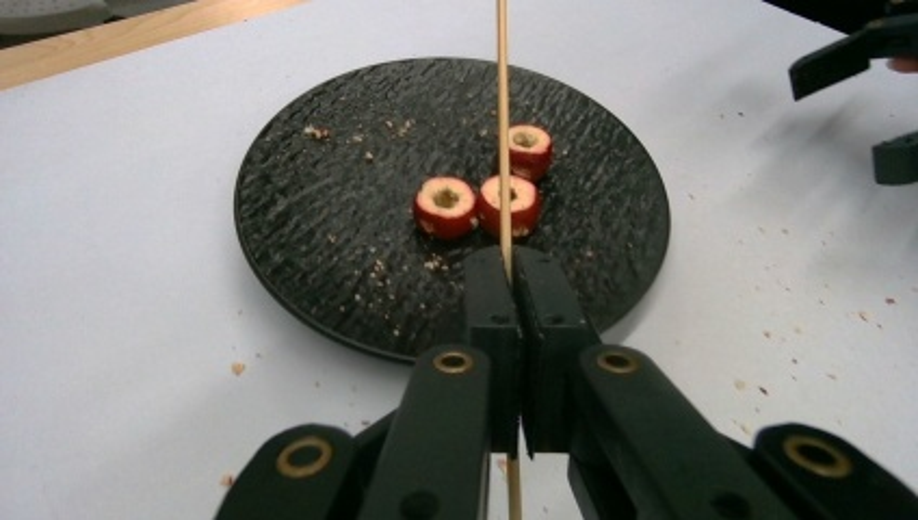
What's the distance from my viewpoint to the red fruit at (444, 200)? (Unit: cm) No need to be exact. The distance from the camera to the red fruit at (444, 200) is 22 centimetres.
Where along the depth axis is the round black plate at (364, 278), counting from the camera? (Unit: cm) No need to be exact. The round black plate at (364, 278) lies at roughly 20 centimetres from the camera.
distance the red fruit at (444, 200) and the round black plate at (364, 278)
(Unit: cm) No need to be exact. The Euclidean distance from the red fruit at (444, 200) to the round black plate at (364, 278) measures 5 centimetres.
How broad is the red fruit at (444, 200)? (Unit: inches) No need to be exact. Measured across, the red fruit at (444, 200) comes to 1 inch.
